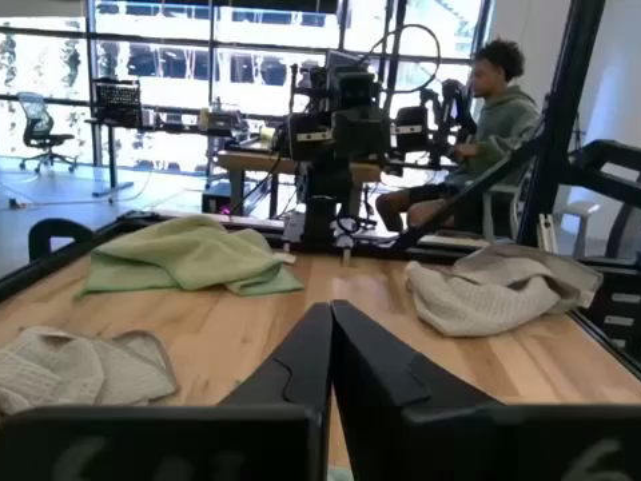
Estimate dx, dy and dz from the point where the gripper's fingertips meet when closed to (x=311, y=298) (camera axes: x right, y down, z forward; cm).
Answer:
(-1.5, 5.9, 47.9)

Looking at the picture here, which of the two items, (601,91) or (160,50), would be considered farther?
(160,50)

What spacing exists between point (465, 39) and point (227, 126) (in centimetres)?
207.2

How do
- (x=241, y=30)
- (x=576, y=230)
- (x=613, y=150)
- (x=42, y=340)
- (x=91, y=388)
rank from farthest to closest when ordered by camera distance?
(x=241, y=30) → (x=576, y=230) → (x=613, y=150) → (x=42, y=340) → (x=91, y=388)

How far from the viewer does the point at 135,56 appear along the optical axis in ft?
12.405

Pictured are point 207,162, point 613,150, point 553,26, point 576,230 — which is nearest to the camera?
point 613,150

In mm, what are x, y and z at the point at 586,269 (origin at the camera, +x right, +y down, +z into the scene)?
(403, 44, 687)

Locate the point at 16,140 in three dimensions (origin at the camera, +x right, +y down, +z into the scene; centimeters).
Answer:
(-296.5, -97.1, 396.9)

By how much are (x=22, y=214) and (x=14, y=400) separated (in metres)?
3.833

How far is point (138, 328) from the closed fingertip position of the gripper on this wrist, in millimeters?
418

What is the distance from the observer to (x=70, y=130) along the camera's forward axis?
13.024 feet

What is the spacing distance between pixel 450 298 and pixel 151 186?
12.689 ft

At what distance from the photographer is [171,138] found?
404.5 centimetres

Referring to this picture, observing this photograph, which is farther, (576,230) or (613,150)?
(576,230)

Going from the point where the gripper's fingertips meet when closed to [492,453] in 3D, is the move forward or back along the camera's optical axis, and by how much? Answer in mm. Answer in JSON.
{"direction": "back", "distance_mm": 72}

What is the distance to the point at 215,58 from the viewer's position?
12.379 feet

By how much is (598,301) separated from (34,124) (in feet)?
15.214

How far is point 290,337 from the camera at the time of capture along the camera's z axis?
0.273ft

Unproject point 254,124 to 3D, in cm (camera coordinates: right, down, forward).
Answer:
(-59.2, -101.5, 377.9)

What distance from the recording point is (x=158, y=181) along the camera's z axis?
4129 mm

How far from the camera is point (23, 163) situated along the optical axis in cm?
401.2

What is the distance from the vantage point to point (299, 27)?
12.092 feet

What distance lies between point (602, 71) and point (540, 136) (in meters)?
3.270

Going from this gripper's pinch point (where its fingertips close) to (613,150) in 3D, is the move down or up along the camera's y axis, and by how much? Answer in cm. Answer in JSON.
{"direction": "up", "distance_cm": 16.9}

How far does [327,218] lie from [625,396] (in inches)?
18.79

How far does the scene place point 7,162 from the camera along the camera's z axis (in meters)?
4.044

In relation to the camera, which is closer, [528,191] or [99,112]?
[528,191]
